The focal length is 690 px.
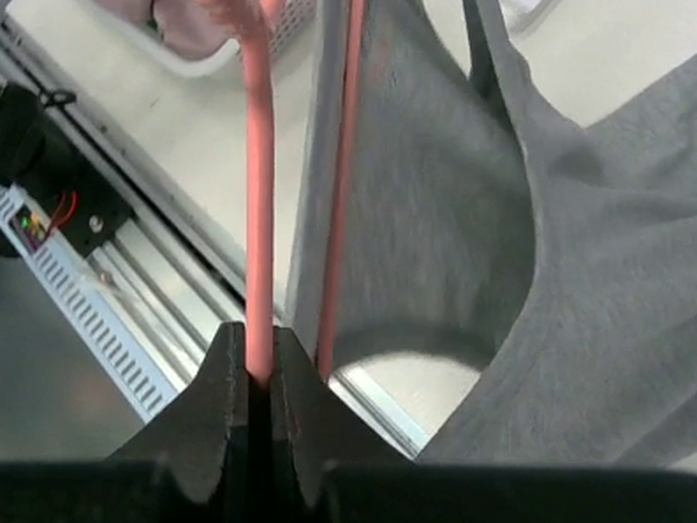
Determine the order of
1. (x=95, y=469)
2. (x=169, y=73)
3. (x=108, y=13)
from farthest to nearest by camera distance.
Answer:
(x=169, y=73) > (x=108, y=13) > (x=95, y=469)

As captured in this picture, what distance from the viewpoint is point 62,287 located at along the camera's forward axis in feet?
2.132

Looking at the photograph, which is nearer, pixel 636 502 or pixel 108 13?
pixel 636 502

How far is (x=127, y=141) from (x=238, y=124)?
0.405 feet

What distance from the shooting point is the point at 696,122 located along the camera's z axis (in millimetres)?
532

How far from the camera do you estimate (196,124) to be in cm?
66.7

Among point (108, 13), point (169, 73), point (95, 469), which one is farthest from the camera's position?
point (169, 73)

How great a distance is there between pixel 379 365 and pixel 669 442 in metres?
0.205

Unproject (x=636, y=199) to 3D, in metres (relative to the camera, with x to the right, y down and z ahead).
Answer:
(0.201, -0.044, 0.508)

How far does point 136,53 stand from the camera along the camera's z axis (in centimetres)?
71.4

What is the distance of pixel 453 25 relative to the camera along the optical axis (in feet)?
2.066

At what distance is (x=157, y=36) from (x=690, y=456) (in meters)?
0.525

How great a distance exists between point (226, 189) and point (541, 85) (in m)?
0.289

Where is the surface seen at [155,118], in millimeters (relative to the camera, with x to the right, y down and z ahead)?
(-197, -145, 683)

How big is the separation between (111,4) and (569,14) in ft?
1.308

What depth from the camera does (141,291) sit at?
0.627 meters

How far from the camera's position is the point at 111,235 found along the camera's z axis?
650mm

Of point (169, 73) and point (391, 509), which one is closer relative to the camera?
point (391, 509)

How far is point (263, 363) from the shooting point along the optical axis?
0.112 meters

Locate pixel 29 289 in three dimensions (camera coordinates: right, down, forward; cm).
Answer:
(-32.1, 2.9, 66.1)

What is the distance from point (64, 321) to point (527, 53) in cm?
48.8

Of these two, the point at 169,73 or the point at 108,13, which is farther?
the point at 169,73

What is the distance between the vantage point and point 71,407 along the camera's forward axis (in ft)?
2.008
